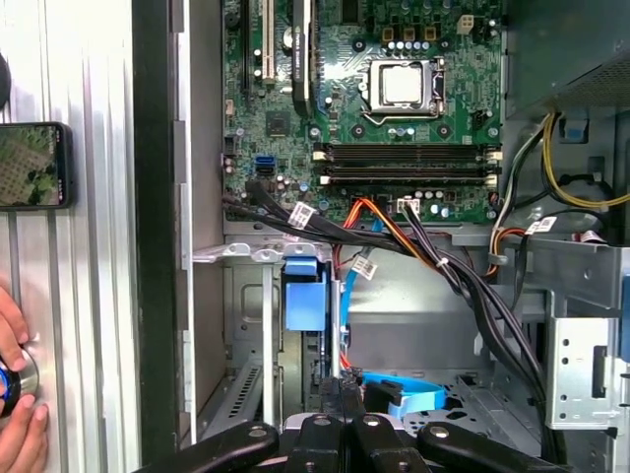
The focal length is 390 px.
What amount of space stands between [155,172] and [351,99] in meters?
0.209

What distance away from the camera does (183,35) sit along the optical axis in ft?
0.639

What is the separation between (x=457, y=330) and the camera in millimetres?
368

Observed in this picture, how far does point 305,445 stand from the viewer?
0.093 meters

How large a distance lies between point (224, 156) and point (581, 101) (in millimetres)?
291

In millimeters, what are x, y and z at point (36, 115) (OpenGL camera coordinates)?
(-265, 119, -366)

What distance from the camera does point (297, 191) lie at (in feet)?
1.138

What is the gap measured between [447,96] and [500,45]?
0.064 metres

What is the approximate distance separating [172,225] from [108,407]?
0.288 m

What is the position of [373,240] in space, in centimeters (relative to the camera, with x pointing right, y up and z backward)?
(4.3, 0.0, -28.9)

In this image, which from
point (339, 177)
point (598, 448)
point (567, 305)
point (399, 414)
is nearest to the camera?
point (399, 414)

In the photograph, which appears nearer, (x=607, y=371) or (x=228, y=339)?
(x=607, y=371)

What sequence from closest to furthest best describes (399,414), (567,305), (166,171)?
1. (399,414)
2. (166,171)
3. (567,305)

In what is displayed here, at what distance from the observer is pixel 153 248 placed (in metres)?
0.194

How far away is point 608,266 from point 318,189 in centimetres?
21.7

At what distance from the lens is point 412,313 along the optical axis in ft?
1.208

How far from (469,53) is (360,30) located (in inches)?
3.83

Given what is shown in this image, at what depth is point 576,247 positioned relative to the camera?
230 mm

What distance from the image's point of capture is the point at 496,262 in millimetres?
319

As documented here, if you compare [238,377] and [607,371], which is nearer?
[607,371]

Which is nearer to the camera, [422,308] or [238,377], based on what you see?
[238,377]

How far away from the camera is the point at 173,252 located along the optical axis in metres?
0.195

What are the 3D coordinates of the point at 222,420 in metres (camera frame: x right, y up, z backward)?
(-0.061, -0.120, -0.258)
